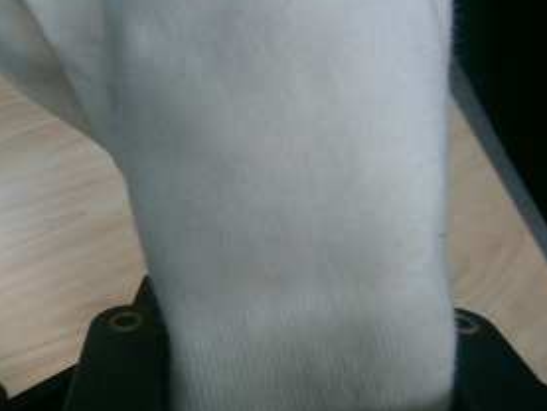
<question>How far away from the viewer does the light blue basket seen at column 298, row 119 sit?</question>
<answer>No light blue basket visible.</answer>
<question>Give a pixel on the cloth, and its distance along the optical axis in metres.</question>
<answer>column 291, row 206, 0.064 m</answer>
